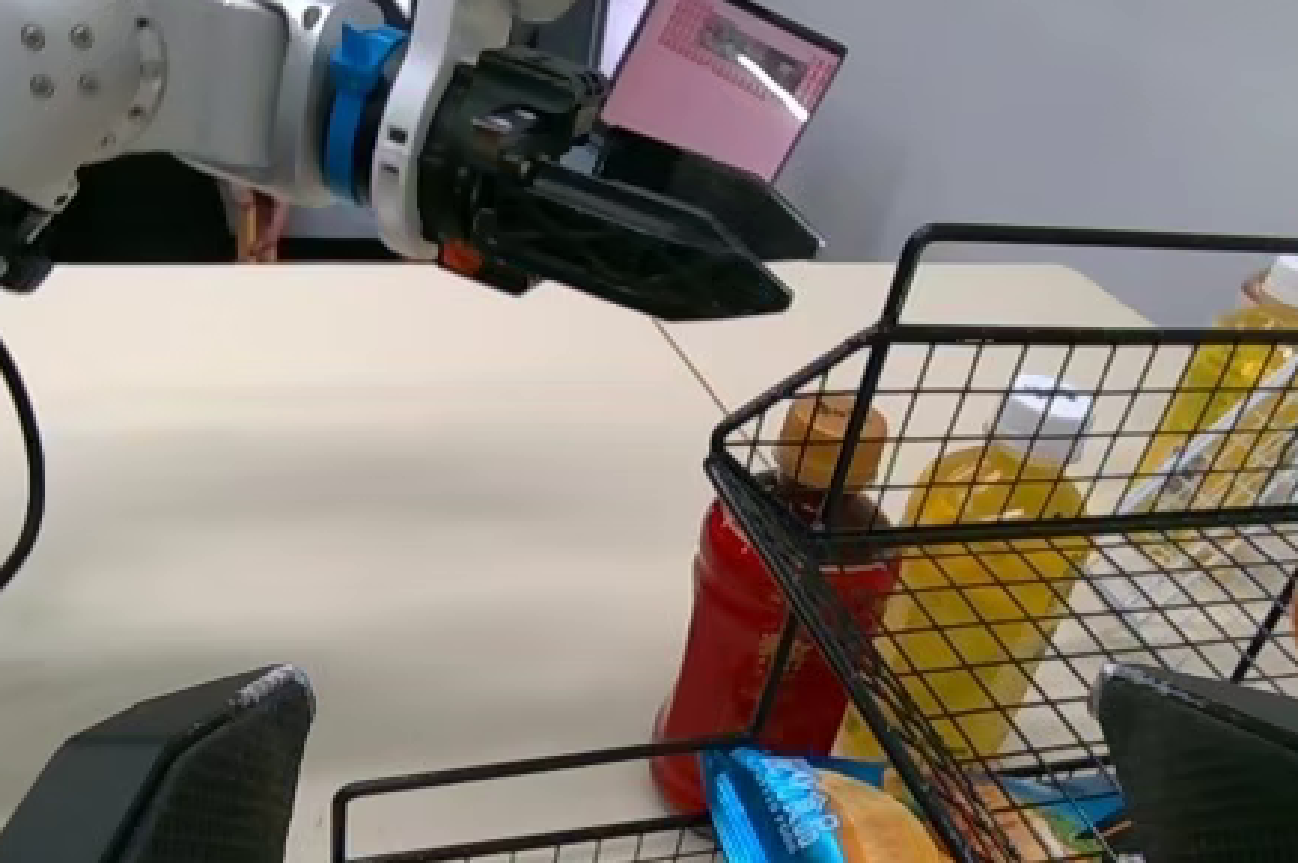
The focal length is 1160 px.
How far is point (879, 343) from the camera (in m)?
0.246
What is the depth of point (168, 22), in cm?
30.5
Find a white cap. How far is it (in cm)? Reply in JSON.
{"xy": [1043, 418], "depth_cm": 34.6}
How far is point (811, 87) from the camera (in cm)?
114.9
